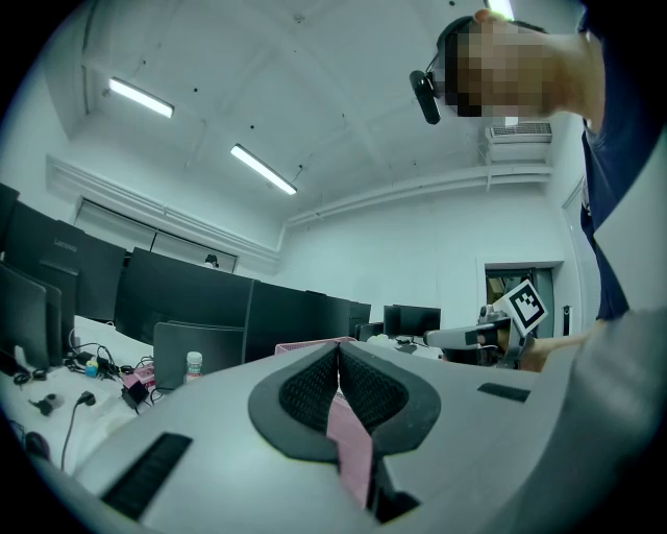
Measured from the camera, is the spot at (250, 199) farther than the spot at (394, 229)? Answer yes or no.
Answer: yes
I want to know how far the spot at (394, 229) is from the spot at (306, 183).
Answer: approx 2.0 m
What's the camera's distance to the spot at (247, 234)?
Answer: 3.1 m from the camera.
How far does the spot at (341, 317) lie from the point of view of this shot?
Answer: Close to 0.7 m.
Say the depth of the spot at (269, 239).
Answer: The camera is 3.6 m from the spot at (269, 239).
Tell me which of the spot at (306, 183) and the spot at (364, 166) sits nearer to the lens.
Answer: The spot at (364, 166) is in front.
